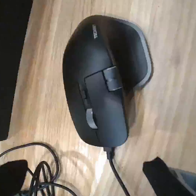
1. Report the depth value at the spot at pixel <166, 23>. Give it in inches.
Around 6.2 inches
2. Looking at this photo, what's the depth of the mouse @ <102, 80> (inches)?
Around 5.4 inches
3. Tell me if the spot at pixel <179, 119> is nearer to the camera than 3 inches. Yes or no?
No
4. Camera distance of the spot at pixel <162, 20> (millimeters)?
Around 158 millimeters
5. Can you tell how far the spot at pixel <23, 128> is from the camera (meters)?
Around 0.241 meters
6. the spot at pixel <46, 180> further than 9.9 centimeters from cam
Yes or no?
Yes
